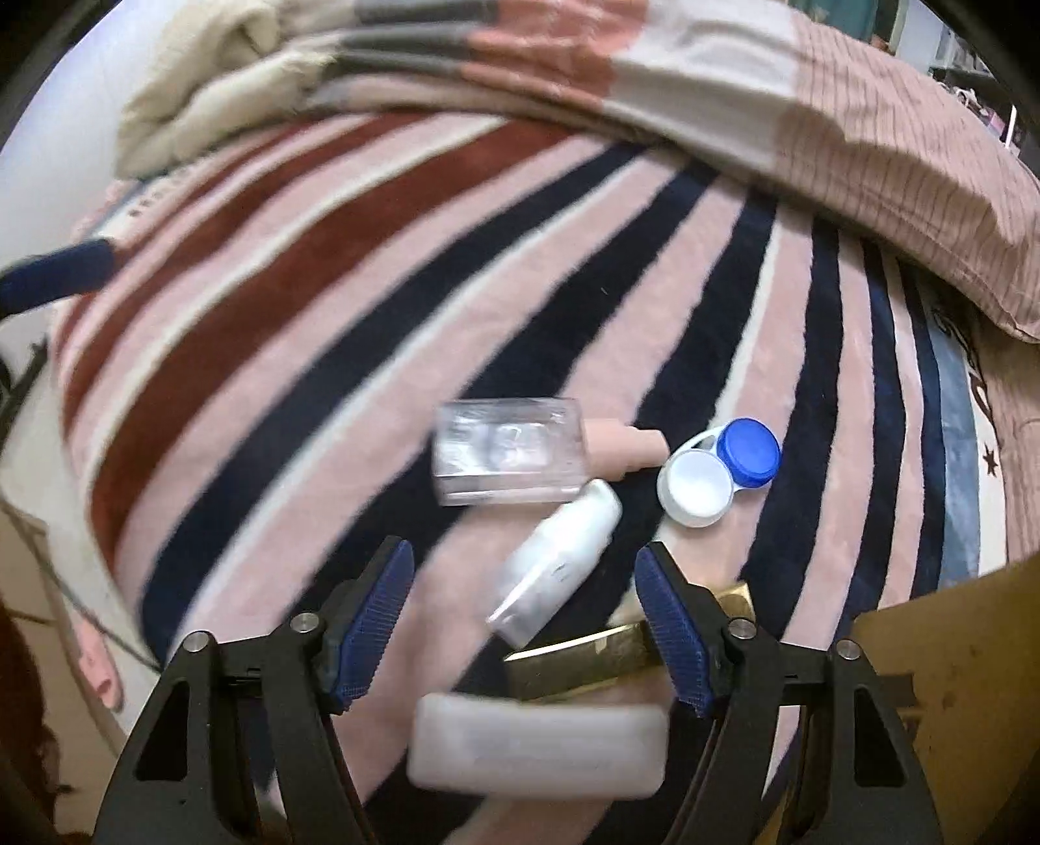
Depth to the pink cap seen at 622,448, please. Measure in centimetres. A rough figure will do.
15 cm
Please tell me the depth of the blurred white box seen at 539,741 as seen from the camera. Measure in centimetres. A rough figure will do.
10 cm
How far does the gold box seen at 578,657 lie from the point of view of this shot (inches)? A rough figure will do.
5 in
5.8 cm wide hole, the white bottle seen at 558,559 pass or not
Yes
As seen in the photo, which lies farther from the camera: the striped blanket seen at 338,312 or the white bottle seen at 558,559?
The striped blanket
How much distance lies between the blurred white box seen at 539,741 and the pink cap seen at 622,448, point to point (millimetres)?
108 mm
